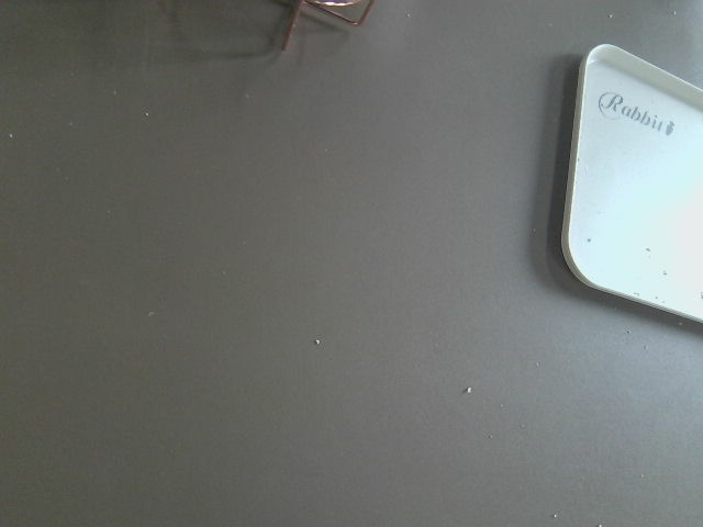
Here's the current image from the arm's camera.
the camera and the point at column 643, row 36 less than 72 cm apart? Yes.
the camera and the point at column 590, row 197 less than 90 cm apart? Yes.
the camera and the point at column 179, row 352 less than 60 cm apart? Yes.
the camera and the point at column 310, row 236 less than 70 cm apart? Yes.
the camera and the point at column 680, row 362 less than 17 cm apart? No.
